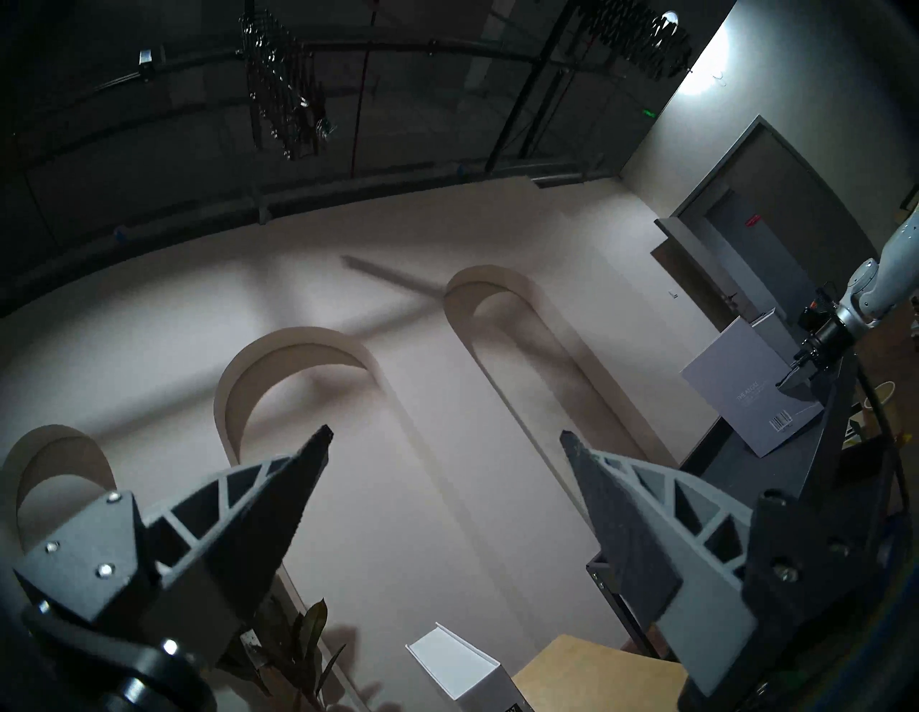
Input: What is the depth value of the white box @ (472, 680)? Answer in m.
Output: 0.204 m
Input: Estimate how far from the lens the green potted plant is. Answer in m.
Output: 1.034 m
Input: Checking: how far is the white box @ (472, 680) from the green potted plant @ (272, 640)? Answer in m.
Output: 1.310 m
